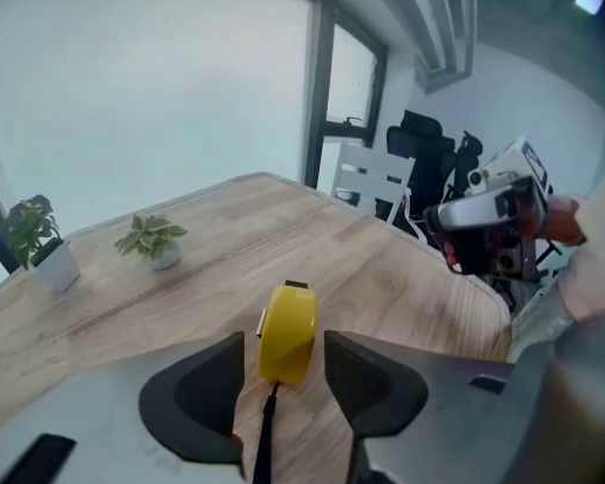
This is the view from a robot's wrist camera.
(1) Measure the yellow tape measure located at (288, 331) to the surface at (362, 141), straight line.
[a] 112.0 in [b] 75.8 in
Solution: b
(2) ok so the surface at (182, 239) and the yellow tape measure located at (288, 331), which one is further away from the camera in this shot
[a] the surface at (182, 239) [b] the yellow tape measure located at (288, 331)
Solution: a
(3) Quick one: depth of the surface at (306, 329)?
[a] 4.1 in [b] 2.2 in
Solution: a
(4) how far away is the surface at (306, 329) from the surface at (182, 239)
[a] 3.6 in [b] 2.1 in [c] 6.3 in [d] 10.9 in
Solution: d
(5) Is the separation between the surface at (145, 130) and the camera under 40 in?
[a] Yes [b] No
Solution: a
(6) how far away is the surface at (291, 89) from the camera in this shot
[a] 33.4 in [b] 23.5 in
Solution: a
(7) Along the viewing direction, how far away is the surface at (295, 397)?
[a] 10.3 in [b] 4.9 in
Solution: b
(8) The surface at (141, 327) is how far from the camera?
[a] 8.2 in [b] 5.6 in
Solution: b
